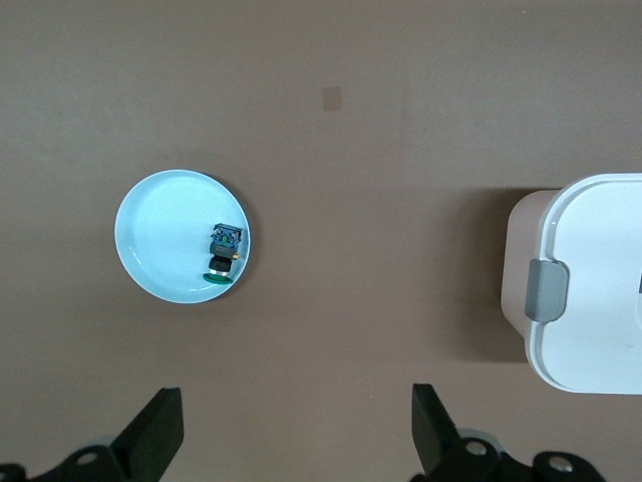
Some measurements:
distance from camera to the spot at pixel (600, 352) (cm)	40.1
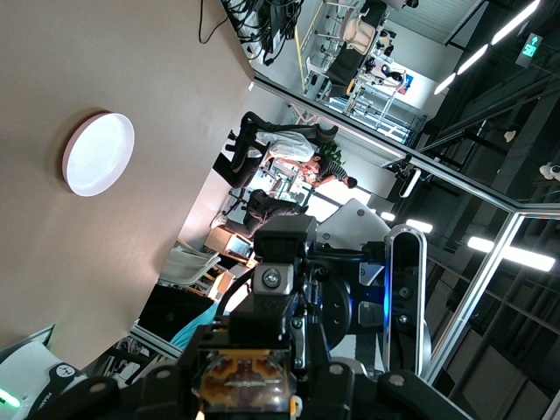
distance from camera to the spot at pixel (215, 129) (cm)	123.0
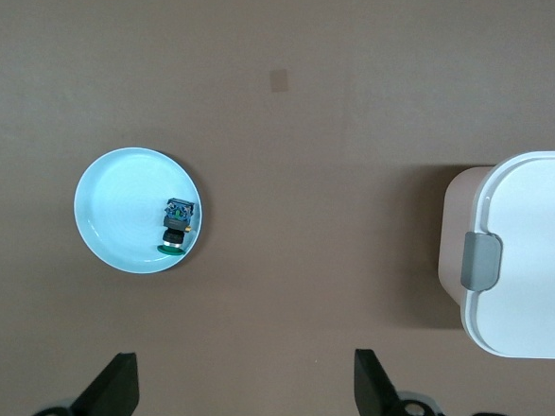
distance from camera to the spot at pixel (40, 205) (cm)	54.0
